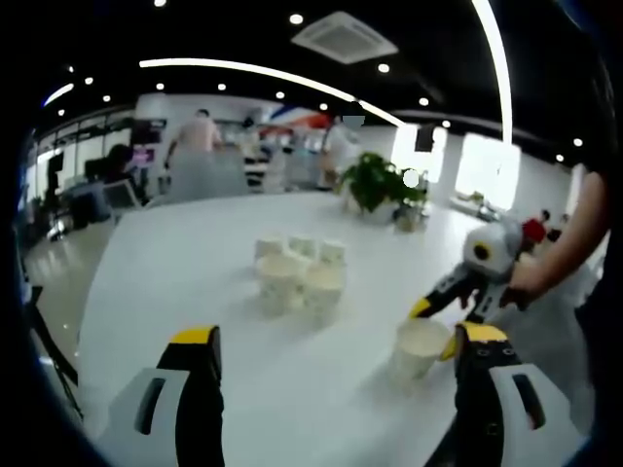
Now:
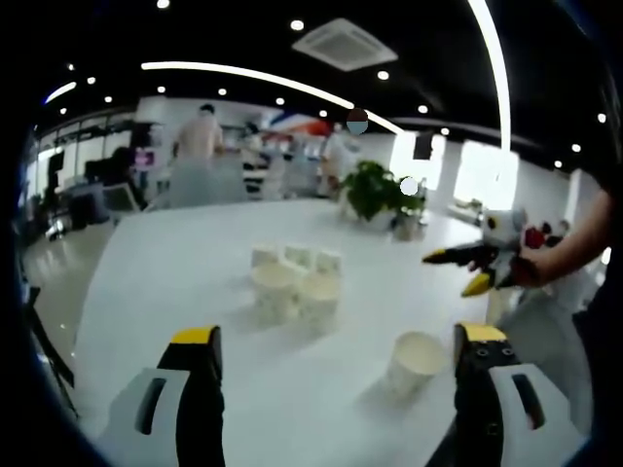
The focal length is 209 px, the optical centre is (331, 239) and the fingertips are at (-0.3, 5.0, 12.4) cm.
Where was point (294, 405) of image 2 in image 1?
[298, 395]
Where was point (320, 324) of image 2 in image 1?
[325, 313]
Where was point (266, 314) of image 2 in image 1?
[270, 305]
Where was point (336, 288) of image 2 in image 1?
[340, 278]
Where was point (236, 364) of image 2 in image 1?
[240, 356]
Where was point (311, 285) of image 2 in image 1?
[314, 275]
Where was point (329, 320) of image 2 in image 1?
[333, 309]
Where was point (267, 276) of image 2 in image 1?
[271, 267]
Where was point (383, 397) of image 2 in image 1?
[386, 385]
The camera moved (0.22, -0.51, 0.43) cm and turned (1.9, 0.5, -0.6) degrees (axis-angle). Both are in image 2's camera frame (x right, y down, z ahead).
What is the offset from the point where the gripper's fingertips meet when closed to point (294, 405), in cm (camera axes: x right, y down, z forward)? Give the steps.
Same point in image 1: (298, 395)
Lens distortion: too large to triangulate
Depth ~ 18.9 cm
Right of the camera ~ -4.4 cm
Down from the camera ~ 20.1 cm
Offset = (right, down, depth) - fingertips = (-4.4, 20.1, 18.9) - (-0.3, 5.0, 12.4) = (-4.1, 15.1, 6.5) cm
Is that point where the fingertips would close? no
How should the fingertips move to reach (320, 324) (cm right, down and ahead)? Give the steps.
Same point in image 1: (325, 313)
Lens distortion: small
Without the rotation = (325, 313) rotated by (-1.9, -0.5, 0.6) degrees = (322, 321)
Shift in y = 321 - 324 = -3 px, too small to triangulate
Depth ~ 30.7 cm
Right of the camera ~ -1.6 cm
Down from the camera ~ 13.4 cm
Offset = (right, down, depth) - fingertips = (-1.6, 13.4, 30.7) - (-0.3, 5.0, 12.4) = (-1.3, 8.4, 18.3) cm
Is that point where the fingertips would close? no
